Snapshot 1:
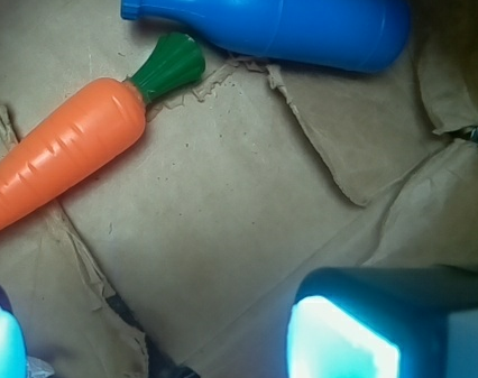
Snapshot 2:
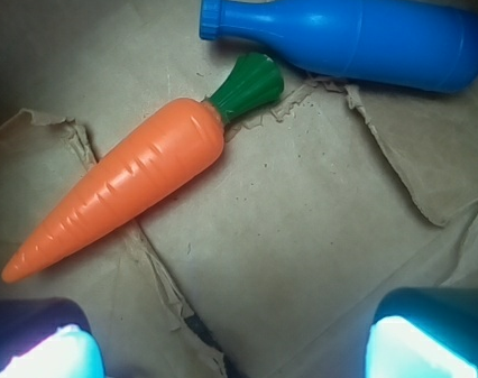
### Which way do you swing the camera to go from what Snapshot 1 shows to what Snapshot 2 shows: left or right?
left

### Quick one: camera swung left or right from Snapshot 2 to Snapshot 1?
right

